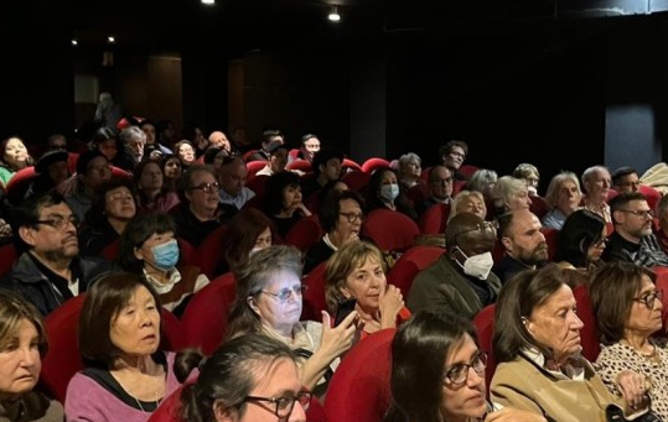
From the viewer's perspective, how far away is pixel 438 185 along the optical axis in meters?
7.73

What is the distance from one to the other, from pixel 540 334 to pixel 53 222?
1912mm

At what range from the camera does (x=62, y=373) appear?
9.65 feet

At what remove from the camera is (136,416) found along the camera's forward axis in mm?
2689

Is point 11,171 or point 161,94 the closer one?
point 11,171

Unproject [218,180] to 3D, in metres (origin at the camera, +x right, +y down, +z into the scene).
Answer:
(-0.79, -0.21, 6.98)

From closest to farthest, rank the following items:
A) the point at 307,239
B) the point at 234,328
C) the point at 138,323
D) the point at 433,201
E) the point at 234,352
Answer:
1. the point at 234,352
2. the point at 138,323
3. the point at 234,328
4. the point at 307,239
5. the point at 433,201

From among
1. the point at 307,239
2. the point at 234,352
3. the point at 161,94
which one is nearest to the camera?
the point at 234,352

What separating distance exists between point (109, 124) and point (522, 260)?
9.29 m

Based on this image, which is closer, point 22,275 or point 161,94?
point 22,275

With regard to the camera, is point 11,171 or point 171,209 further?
point 11,171

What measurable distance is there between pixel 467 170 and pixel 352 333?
25.1 ft

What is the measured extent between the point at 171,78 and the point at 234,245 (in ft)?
52.5

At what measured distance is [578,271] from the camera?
4.14 metres

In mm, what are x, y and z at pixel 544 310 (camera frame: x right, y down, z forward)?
(616, 290, 2899)

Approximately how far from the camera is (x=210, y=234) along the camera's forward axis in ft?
17.0

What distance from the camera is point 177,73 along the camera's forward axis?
2002cm

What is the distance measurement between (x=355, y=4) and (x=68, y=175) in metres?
4.90

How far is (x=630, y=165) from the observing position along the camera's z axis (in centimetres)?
1057

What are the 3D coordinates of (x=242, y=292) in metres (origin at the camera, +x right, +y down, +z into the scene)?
(-0.31, 0.28, 3.45)

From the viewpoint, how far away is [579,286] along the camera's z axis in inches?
150

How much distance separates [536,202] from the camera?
7.15 meters

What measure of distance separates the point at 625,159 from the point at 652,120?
52cm
